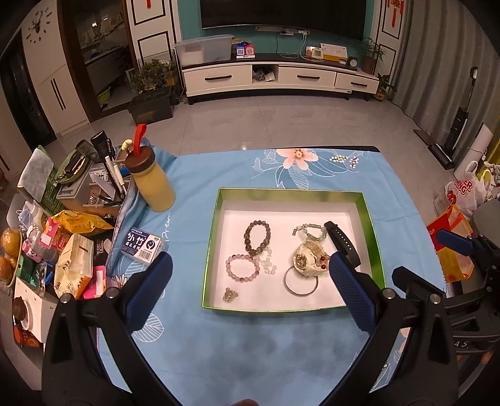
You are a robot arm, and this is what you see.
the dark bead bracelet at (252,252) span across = 0.048 m
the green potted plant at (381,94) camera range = 1.753 m
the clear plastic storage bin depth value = 1.216 m
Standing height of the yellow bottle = 0.134 m
